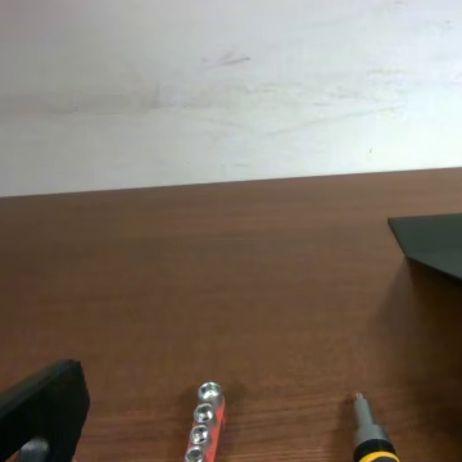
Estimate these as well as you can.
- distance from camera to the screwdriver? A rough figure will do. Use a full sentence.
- Relative to the camera, the screwdriver sits at a depth of 236 mm.
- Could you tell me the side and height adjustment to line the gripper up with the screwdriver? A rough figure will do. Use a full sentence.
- For a straight-on approach to the screwdriver, shift the end effector 53 mm to the right and 139 mm down.
